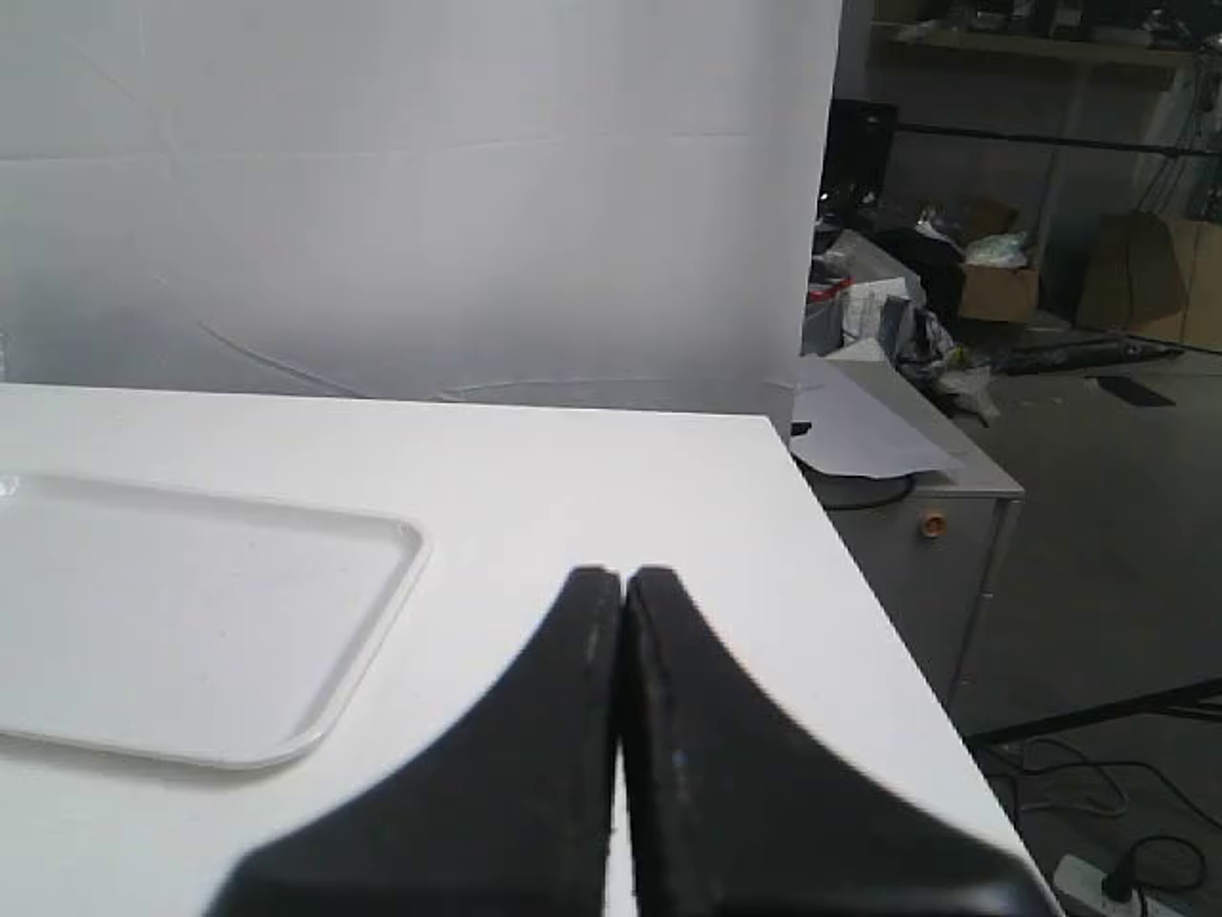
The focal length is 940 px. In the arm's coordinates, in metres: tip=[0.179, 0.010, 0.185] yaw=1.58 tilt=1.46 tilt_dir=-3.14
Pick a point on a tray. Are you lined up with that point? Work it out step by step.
Tray: at (189, 629)
Where the gripper would land if lowered vertically: below the image
Offset right in the image: about -0.180 m
Offset up in the image: about 0.269 m
Image right, in the arm's axes = (cos(yaw), sin(yaw)) = (cos(1.58), sin(1.58)) = (-0.009, 1.000)
Image up, in the arm's axes = (-sin(yaw), cos(yaw)) = (-1.000, -0.009)
Move = offset right * image right + offset up * image up = -0.180 * (-0.009, 1.000) + 0.269 * (-1.000, -0.009) = (-0.267, -0.182) m
New position = tip + move = (0.179, 0.010) + (-0.267, -0.182) = (-0.088, -0.172) m
Length of the move = sqrt((-0.267)^2 + (-0.182)^2) = 0.323 m
Lined up (within 0.02 m)? 0.323 >= 0.02, so no
